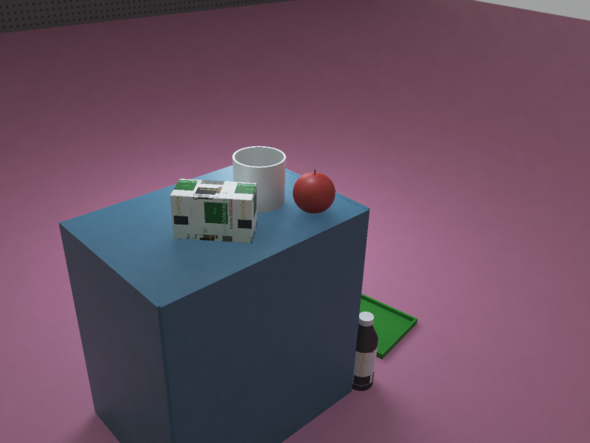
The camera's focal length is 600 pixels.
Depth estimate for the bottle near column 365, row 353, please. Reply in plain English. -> The z-distance from the camera to the bottle near column 365, row 353 is 1180 mm.
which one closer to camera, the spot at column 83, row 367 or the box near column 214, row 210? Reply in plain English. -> Measured from the camera, the closer of the spot at column 83, row 367 and the box near column 214, row 210 is the box near column 214, row 210.
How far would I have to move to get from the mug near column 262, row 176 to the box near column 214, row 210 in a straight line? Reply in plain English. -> The vector from the mug near column 262, row 176 to the box near column 214, row 210 has a length of 118 mm.
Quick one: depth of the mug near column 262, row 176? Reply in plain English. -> The mug near column 262, row 176 is at a depth of 968 mm.
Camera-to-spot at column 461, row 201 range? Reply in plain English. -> The camera is separated from the spot at column 461, row 201 by 1988 mm.
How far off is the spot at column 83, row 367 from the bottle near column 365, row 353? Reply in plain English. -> In the real scene, the bottle near column 365, row 353 and the spot at column 83, row 367 are separated by 596 mm, point to point.
